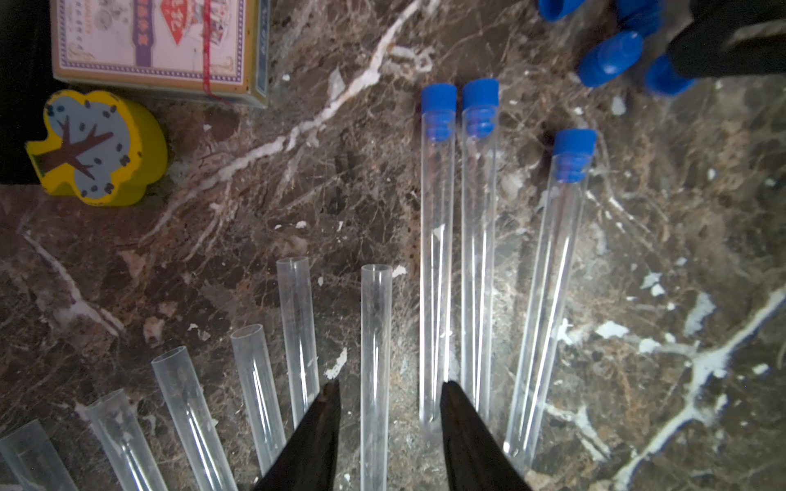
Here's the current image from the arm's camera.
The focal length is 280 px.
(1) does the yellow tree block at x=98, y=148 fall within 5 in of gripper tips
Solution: nope
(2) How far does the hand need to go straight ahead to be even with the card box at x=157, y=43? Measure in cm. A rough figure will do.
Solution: around 8 cm
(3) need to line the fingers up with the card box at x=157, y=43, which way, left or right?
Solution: left
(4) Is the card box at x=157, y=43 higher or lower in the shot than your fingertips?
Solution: higher
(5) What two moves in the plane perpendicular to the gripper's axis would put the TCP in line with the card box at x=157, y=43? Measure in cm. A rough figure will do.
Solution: 10 cm left; 10 cm up
